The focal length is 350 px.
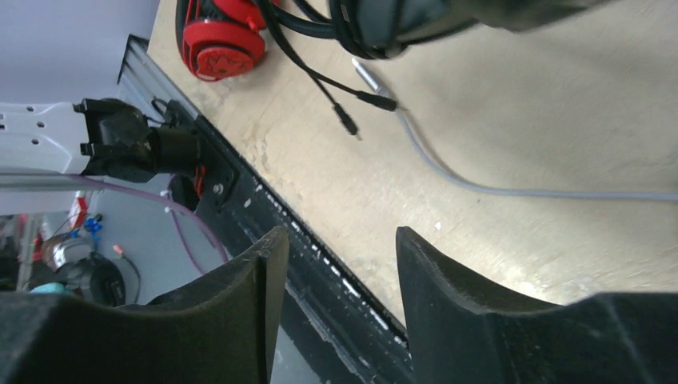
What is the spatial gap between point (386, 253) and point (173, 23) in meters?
0.497

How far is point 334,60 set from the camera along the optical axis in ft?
1.170

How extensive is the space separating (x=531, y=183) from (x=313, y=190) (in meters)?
0.214

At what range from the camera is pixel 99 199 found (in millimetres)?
728

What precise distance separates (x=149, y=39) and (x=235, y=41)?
39.3 centimetres

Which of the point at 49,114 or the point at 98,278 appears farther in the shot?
the point at 98,278

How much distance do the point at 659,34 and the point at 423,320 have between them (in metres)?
0.242

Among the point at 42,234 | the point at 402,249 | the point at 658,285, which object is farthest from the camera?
the point at 42,234

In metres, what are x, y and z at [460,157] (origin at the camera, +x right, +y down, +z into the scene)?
(0.095, -0.033, 0.285)

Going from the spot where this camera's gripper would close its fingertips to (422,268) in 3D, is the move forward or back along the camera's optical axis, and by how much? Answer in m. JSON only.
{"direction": "back", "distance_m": 0.049}

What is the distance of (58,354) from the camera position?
35 millimetres

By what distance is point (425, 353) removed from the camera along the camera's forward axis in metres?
0.097

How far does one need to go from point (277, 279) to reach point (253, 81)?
0.366 m

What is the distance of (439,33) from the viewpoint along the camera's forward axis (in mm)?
125

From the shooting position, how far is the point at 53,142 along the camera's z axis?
34.1 centimetres

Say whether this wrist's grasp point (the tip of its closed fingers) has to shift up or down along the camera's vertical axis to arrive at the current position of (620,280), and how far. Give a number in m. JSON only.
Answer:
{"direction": "down", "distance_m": 0.039}

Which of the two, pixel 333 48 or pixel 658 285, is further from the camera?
pixel 333 48

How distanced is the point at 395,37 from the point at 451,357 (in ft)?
0.350

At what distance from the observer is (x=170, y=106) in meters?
0.527

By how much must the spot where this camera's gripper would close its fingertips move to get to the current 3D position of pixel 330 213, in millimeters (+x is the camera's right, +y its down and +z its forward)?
(-14, 1, 220)

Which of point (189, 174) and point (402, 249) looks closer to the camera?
point (402, 249)

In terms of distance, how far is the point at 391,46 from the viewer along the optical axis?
13.0cm

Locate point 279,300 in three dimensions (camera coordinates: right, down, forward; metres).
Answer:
(-0.024, 0.038, 0.127)

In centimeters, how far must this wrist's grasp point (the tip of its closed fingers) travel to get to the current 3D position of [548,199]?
17.9

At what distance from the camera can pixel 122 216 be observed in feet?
2.177

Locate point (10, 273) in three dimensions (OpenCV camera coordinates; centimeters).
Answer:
(-122.9, 27.7, 126.1)

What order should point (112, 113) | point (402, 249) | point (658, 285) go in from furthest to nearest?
point (112, 113) > point (658, 285) > point (402, 249)
